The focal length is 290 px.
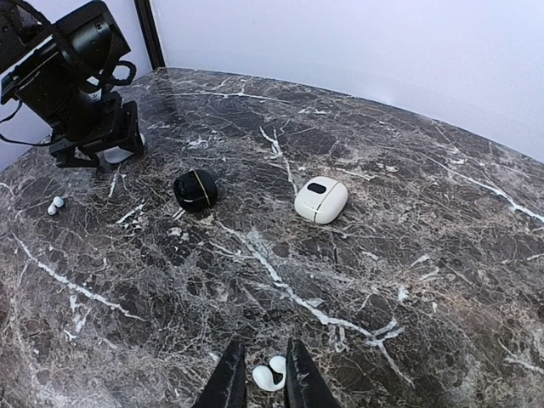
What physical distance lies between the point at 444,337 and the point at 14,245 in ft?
1.632

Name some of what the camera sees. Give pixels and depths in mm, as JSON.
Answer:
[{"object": "white earbud", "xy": [270, 375], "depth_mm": 176}, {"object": "marble table", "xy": [399, 212], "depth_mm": 278}]

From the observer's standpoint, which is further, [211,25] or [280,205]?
[211,25]

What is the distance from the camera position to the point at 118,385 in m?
0.180

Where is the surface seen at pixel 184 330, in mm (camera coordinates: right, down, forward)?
(-64, 101, 215)

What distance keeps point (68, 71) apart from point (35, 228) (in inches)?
8.77

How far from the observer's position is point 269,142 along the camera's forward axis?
0.383 m

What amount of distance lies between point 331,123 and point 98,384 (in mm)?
420

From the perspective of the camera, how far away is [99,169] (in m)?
0.386

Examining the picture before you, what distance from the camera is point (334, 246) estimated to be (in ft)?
0.850

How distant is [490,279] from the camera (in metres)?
0.209

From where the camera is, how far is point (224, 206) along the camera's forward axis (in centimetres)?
30.8

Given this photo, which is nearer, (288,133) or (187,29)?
(288,133)

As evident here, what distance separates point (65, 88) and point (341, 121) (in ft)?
1.184

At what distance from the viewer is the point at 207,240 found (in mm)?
279

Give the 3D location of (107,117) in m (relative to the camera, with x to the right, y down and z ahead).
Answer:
(-0.182, -0.101, 0.296)

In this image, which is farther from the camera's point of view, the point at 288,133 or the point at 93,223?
the point at 288,133

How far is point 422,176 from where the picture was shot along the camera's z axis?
1.027 feet
